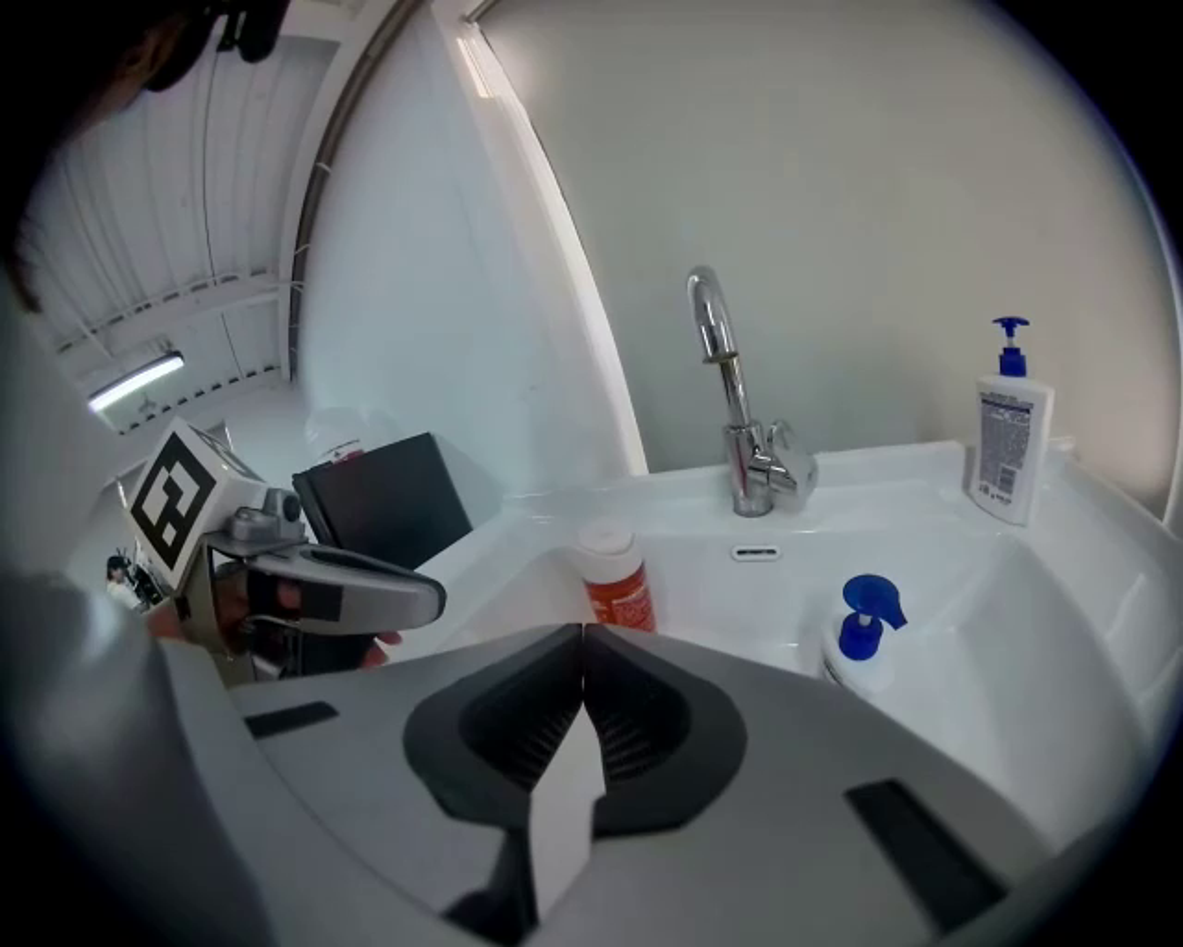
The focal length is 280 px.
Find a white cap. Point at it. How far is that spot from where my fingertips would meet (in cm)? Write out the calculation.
Where the fingertips would meet: pixel (572, 612), depth ≈ 10.7 cm
White cap: pixel (605, 553), depth ≈ 21.3 cm
Ahead = object depth - fingertip depth = 21.3 - 10.7 = 10.6 cm
Right of the fingertips ≈ 1.9 cm
Down from the fingertips ≈ 0.4 cm
Distance = sqrt(ahead^2 + right^2 + down^2) = sqrt(10.6^2 + 1.9^2 + 0.4^2) = 10.8 cm
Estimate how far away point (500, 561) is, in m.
0.425
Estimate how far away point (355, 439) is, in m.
0.952
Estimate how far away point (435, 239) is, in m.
0.466
